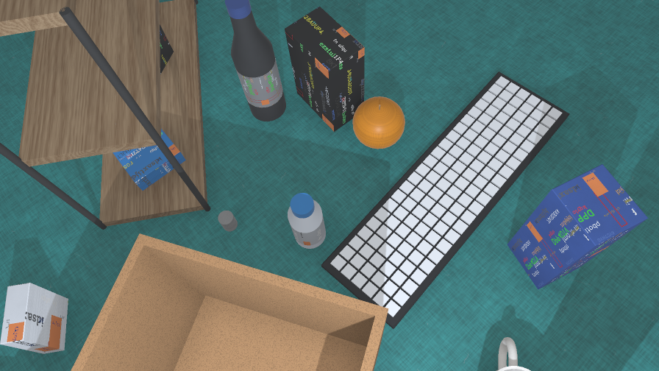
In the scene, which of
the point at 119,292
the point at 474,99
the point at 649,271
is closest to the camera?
the point at 119,292

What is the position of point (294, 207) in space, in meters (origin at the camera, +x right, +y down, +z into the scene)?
(-0.044, 0.028, 0.625)

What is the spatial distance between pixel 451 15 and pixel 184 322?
0.677m

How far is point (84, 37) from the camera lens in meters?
0.415

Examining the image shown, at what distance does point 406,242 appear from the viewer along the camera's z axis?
2.277 feet

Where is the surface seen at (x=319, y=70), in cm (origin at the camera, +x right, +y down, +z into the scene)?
(-1.4, -15.9, 68.4)

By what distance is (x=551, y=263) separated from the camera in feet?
1.988

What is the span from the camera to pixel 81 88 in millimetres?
604

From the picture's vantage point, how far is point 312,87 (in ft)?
2.471

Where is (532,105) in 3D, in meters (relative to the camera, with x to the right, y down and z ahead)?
(0.320, -0.125, 0.780)

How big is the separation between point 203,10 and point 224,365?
2.092 feet

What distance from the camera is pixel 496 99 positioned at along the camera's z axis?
2.584ft

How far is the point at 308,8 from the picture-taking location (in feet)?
3.011

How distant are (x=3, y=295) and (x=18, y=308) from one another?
136 mm

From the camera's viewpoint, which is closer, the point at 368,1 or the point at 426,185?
the point at 426,185

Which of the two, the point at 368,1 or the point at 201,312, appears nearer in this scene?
the point at 201,312

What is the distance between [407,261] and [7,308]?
0.511 m

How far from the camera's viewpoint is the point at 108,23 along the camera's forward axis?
64.8cm

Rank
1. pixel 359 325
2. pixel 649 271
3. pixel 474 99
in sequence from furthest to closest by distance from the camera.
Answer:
pixel 474 99, pixel 649 271, pixel 359 325

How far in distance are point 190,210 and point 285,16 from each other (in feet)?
1.333

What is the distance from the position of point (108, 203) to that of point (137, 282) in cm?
29.2

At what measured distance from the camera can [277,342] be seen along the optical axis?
2.165ft
